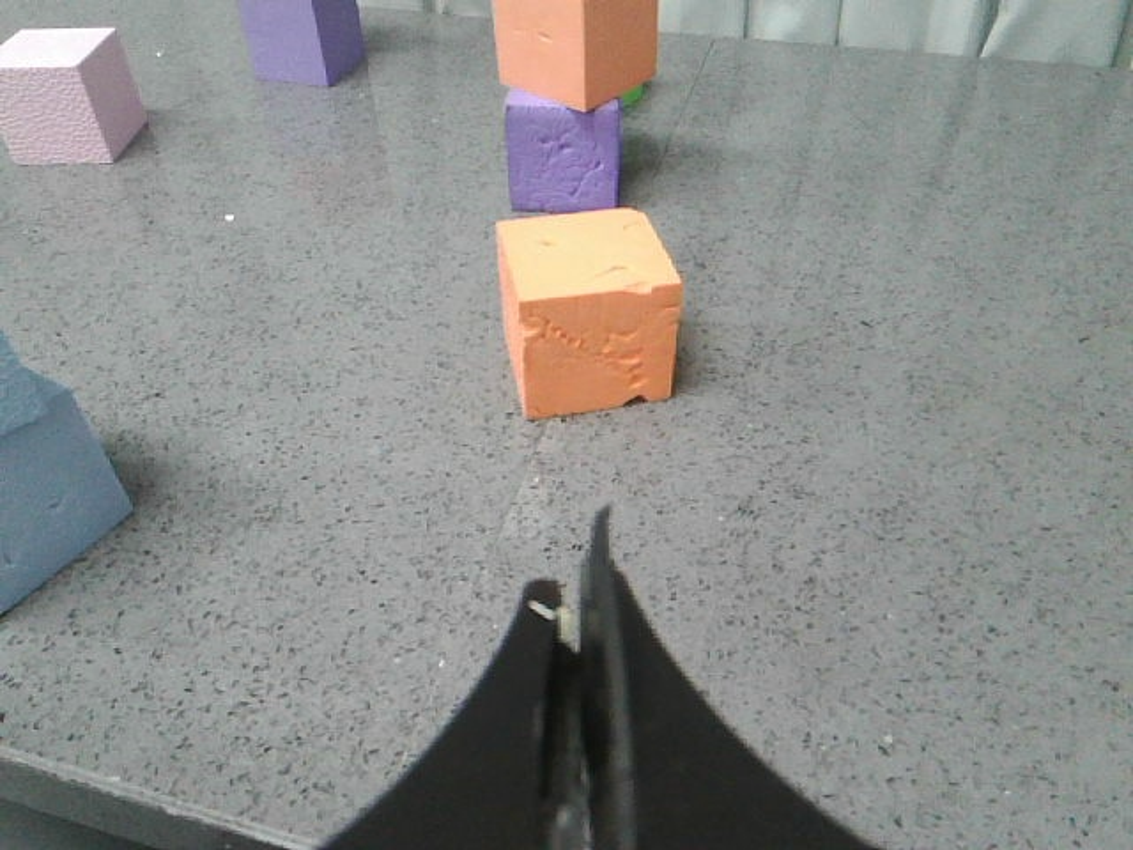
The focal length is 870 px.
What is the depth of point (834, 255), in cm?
44.8
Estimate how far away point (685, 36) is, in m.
0.68
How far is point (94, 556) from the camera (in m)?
0.31
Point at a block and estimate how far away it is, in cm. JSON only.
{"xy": [592, 291], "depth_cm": 32.3}
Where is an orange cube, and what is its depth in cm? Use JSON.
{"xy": [576, 54], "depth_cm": 42.0}
